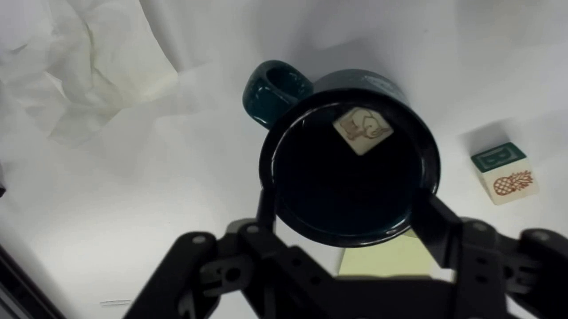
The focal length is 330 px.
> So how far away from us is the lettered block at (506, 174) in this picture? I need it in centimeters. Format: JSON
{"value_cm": 23.1}
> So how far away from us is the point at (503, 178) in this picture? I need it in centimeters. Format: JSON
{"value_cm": 23.3}
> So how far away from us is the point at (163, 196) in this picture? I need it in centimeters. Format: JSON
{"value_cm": 35.2}
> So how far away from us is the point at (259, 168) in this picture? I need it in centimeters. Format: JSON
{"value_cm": 20.0}
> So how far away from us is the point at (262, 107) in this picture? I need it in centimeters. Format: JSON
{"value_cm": 19.4}
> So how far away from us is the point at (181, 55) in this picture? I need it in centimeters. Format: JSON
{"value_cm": 27.7}
